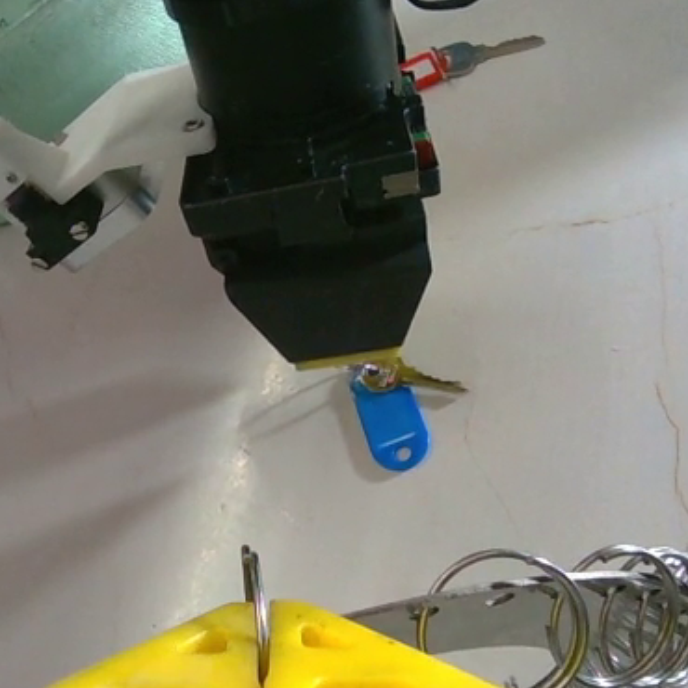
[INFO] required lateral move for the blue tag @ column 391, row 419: right
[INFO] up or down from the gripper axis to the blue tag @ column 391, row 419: down
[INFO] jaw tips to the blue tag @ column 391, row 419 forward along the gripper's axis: 0.17 m
